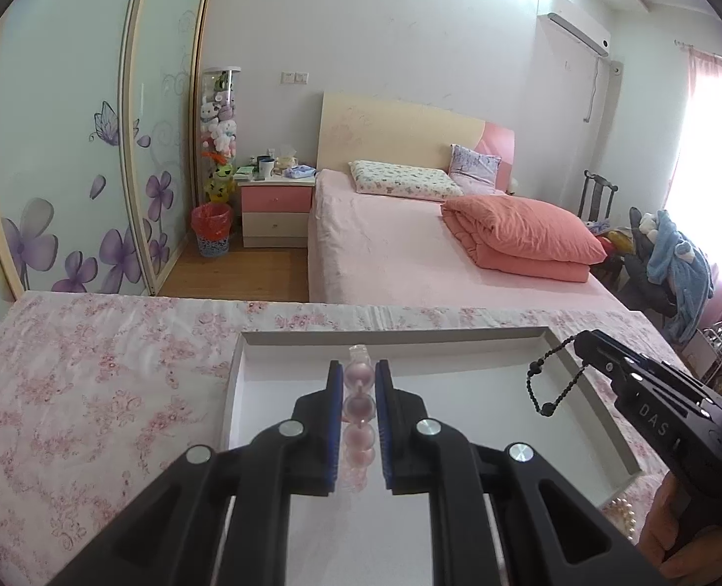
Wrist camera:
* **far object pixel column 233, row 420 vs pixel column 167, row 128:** pixel column 167, row 128
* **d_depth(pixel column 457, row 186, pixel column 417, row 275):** 72 cm
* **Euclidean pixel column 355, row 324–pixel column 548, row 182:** 286 cm
